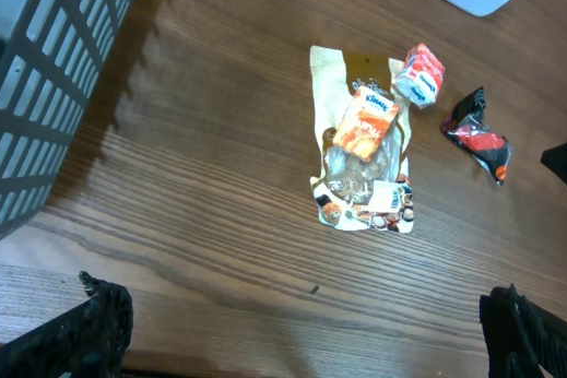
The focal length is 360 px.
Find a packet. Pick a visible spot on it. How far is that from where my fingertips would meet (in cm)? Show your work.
Where the fingertips would meet: at (305, 307), depth ≈ 9.5 cm
Packet: at (363, 191), depth ≈ 43.4 cm
Forward = object depth - fingertip depth = 43.4 - 9.5 = 33.9 cm
Right of the fingertips ≈ 6.7 cm
Down from the fingertips ≈ -2.2 cm
Straight-line distance = √(forward² + right² + down²) = √(33.9² + 6.7² + (-2.2)²) = 34.6 cm
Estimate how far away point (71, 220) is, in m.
0.36
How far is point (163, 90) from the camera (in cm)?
38.3
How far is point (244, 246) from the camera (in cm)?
41.4
